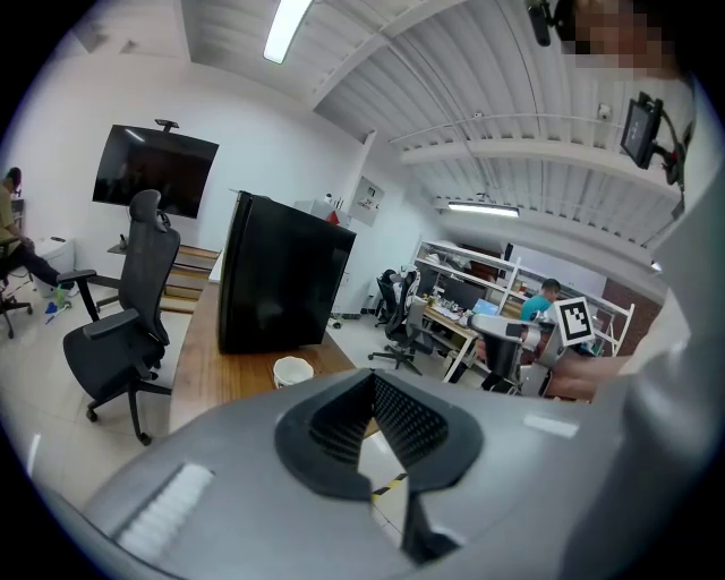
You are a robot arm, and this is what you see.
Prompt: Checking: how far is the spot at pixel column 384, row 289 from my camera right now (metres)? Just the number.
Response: 2.73

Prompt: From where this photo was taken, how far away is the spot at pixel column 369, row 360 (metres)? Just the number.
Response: 1.92

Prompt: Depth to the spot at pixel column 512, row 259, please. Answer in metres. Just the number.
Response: 3.93

